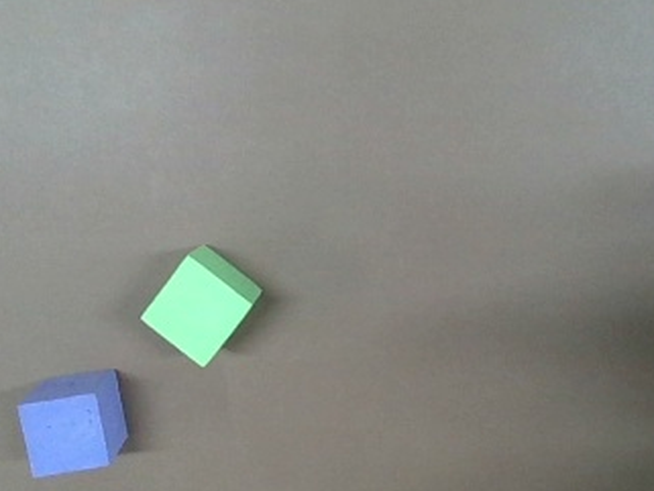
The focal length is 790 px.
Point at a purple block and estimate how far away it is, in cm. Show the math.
Position in the image: (74, 426)
Endpoints: (23, 434), (125, 414)
Span in the image = sqrt((125 - 23)^2 + (434 - 414)^2) = 104 px
Real span: about 8.0 cm
Depth = focal length * real span / span in the image = 790 * 8.0 / 104 = 60.8 cm
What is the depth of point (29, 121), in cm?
62.0
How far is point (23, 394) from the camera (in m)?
0.657
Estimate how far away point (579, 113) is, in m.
0.602
